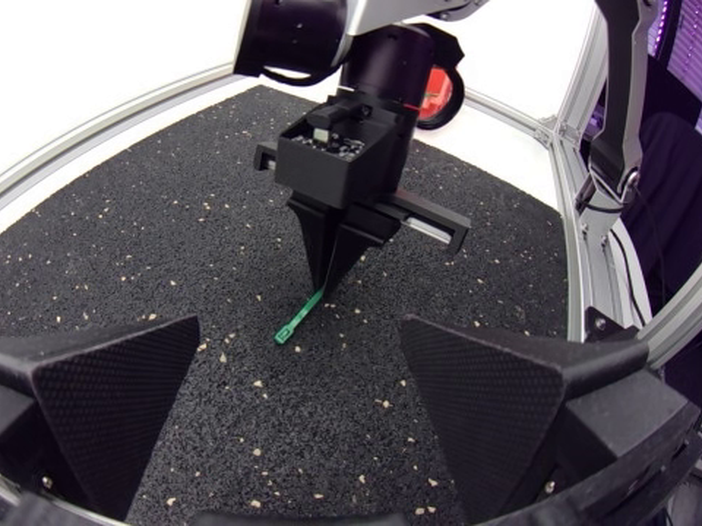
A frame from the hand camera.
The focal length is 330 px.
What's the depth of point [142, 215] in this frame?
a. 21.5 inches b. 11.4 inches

b. 11.4 inches

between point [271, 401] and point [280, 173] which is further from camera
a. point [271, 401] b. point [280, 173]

a. point [271, 401]

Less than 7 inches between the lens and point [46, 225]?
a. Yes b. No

b. No

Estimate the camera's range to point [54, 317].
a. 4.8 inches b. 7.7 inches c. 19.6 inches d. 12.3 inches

b. 7.7 inches

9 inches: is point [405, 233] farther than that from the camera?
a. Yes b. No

a. Yes

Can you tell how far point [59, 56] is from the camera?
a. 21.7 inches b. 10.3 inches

b. 10.3 inches

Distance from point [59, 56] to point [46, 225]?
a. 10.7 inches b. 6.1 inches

a. 10.7 inches

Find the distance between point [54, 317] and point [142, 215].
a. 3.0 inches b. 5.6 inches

b. 5.6 inches

